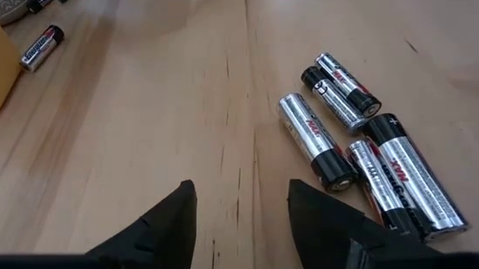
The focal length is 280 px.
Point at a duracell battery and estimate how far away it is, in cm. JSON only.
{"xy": [384, 130], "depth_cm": 11.3}
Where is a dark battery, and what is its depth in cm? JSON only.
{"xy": [382, 196], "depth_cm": 10.2}
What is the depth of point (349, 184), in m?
0.111
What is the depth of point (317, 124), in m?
0.123
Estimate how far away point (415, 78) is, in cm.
13.6
